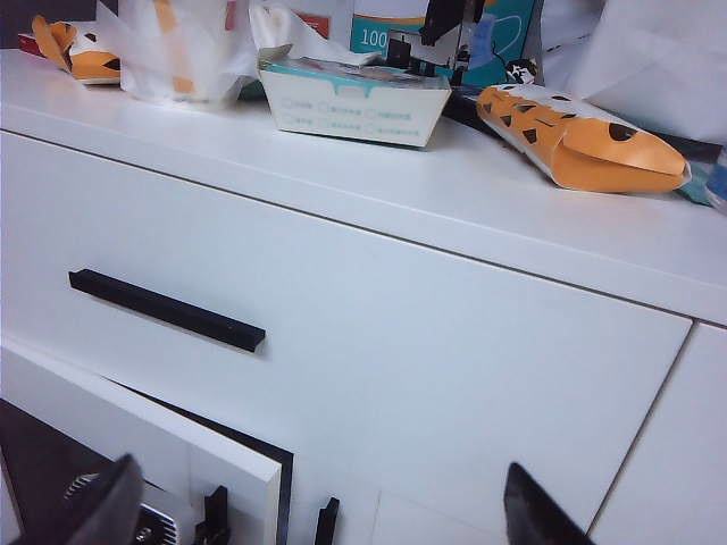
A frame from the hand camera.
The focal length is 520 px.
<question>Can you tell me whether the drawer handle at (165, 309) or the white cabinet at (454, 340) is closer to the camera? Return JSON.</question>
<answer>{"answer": "white cabinet"}</answer>
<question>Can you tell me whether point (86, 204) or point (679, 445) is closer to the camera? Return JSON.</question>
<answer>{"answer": "point (679, 445)"}</answer>
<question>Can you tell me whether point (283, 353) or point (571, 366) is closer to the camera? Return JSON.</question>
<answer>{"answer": "point (571, 366)"}</answer>
